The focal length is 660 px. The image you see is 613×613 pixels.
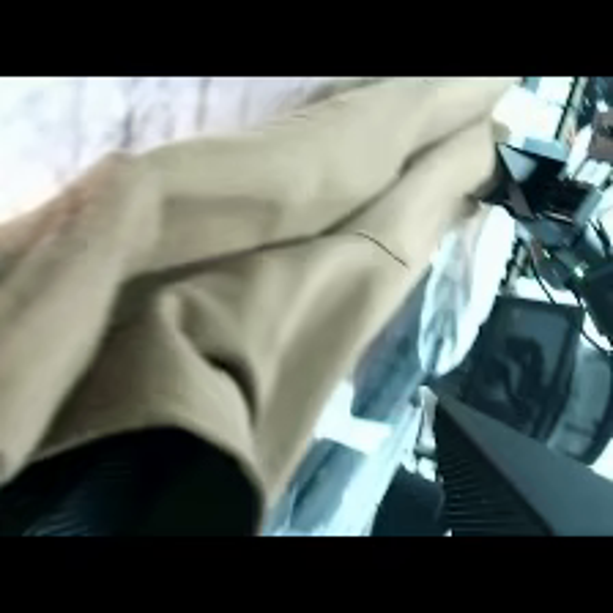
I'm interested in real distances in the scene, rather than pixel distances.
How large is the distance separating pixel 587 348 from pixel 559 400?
15.0 cm

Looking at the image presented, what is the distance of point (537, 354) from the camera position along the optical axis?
67.40 inches

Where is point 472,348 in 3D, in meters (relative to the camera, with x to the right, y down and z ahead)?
(0.504, 0.088, 1.777)

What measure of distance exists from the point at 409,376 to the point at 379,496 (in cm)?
15.8

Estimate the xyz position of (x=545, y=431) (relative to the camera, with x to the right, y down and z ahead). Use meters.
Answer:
(0.670, 0.295, 1.691)

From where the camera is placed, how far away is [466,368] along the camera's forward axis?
5.832 ft

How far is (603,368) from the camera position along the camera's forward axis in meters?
1.663

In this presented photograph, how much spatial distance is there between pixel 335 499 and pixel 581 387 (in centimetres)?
124.1

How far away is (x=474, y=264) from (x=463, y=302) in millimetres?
63

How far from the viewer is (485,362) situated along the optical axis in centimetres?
176.1

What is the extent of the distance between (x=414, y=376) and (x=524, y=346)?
3.161ft

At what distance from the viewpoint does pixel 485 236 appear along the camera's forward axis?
2.938 feet

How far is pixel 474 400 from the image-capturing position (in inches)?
69.38

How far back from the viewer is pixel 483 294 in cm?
96.8

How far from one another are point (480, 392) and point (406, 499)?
3.379 ft

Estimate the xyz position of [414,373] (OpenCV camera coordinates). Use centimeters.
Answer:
(17.1, 7.6, 87.4)

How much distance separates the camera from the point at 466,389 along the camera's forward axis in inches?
69.88

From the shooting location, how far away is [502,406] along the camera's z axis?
1.737 m
